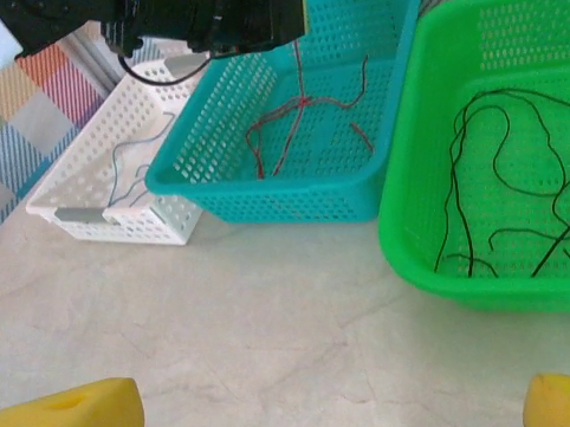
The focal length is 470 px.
Q1. How far off is the teal basket at [331, 176] from the hand's fingertips (inches)?
A1. 12.2 inches

